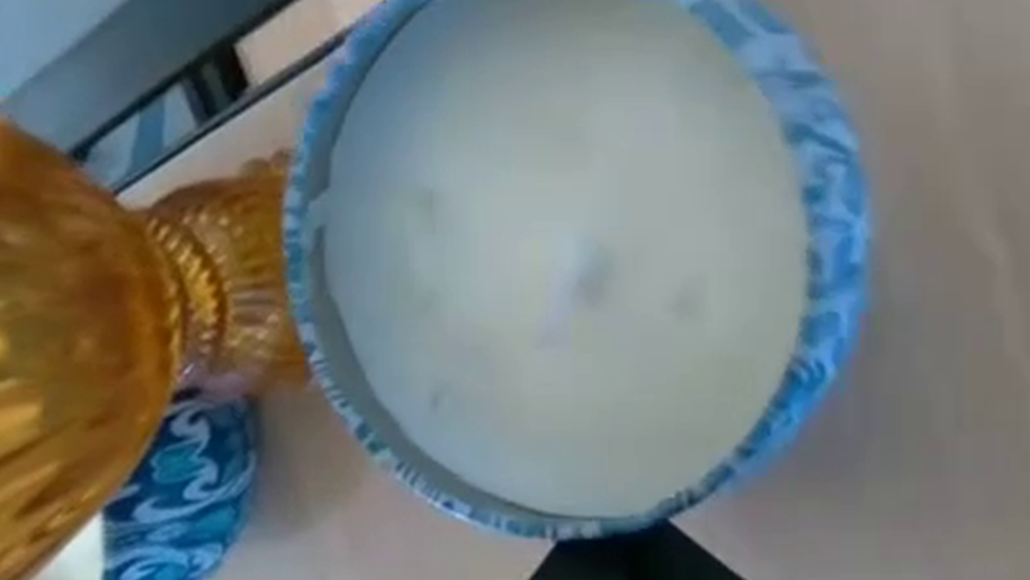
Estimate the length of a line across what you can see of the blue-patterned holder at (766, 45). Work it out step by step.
Actual span ≈ 6.1 cm
Opposite edges: (287, 239), (869, 239)
Span in the image = 869 - 287 = 582 px
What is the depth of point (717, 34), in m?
0.08
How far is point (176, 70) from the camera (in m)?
0.10
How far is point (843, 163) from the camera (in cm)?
7.6
